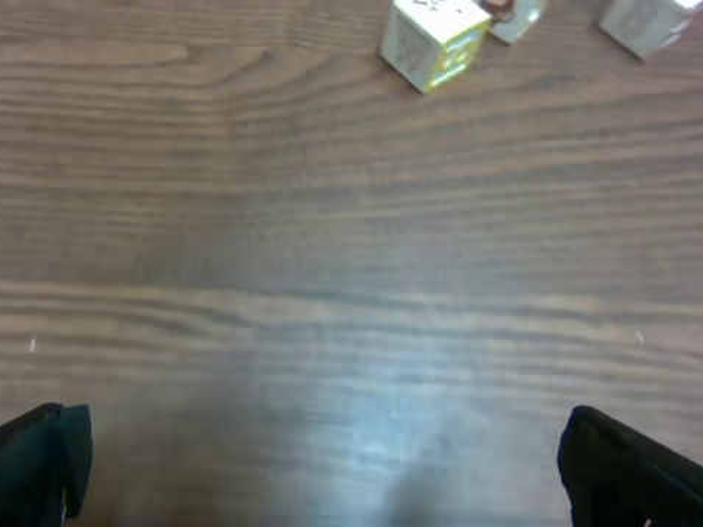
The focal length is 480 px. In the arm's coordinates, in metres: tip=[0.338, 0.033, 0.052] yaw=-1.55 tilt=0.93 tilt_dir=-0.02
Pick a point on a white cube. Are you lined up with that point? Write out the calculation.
White cube: at (646, 22)
Where the gripper would land if lowered vertically: (295, 459)
Offset right in the picture ≈ 0.166 m
Offset up in the picture ≈ 0.195 m
Picture right, in the arm's axes = (cos(yaw), sin(yaw)) = (cos(-1.55), sin(-1.55)) = (0.021, -1.000)
Picture up, in the arm's axes = (-sin(yaw), cos(yaw)) = (1.000, 0.021)
Move = offset right × picture right + offset up × picture up = 0.166 × (0.021, -1.000) + 0.195 × (1.000, 0.021) = (0.198, -0.162) m
Goal = tip + move = (0.338, 0.033) + (0.198, -0.162) = (0.536, -0.129) m
Length of the move = √(0.198² + (-0.162)²) = 0.256 m
Lined up (within 0.02 m)? 0.256 ≥ 0.02, so no
